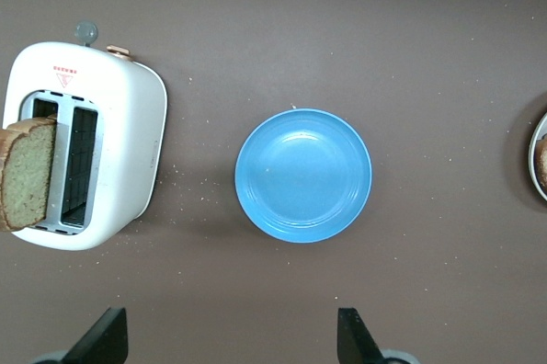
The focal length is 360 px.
Assuming grippers parked at each side edge of the image and the closer one picks things up, will the left gripper pick up the toaster?
yes

If the camera image were accidentally flipped horizontally once, which side of the gripper would the toaster be on, left or right?
right

